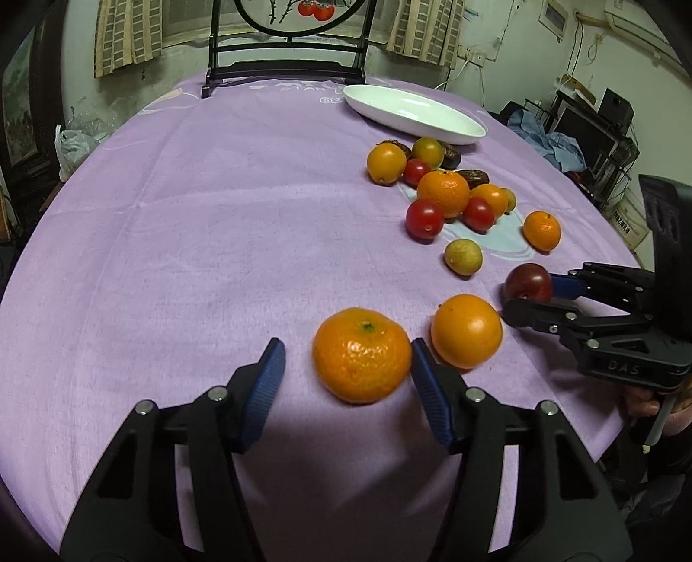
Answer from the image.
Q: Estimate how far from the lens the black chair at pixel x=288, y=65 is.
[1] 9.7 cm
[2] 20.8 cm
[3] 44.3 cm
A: [3] 44.3 cm
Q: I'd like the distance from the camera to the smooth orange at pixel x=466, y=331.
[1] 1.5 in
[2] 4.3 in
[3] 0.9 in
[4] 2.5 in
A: [2] 4.3 in
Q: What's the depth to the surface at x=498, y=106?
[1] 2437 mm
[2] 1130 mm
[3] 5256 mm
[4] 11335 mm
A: [2] 1130 mm
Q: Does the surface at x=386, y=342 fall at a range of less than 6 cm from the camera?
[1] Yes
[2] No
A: [2] No
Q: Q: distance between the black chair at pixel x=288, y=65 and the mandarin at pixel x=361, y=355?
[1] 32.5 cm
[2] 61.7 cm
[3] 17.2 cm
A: [2] 61.7 cm
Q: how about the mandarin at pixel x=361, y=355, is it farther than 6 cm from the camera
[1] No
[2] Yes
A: [2] Yes
